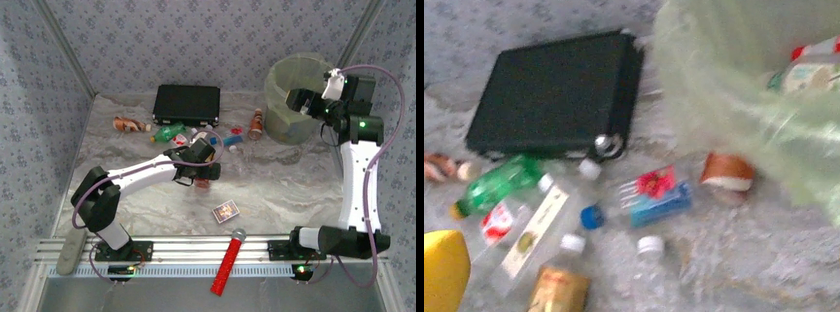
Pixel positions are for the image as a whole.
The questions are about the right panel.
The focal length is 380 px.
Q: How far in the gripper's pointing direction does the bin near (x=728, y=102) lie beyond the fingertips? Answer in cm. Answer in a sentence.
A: The bin near (x=728, y=102) is 11.8 cm ahead.
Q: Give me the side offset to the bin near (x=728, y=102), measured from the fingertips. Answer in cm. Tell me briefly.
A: Looks like 4.1 cm right.
